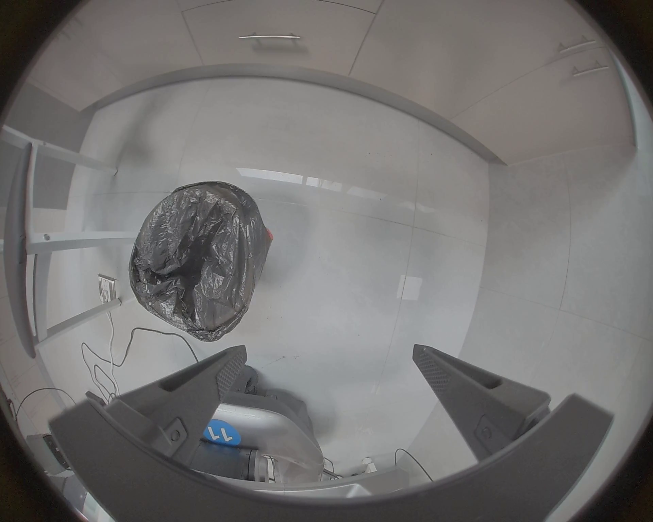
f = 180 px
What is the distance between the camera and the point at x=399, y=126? 528 millimeters
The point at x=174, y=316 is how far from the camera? 237 millimeters
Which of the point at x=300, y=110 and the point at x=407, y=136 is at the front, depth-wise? the point at x=300, y=110
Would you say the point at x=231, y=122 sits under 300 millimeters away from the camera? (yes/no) no
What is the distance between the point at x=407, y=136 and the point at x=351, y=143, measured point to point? 236 millimeters
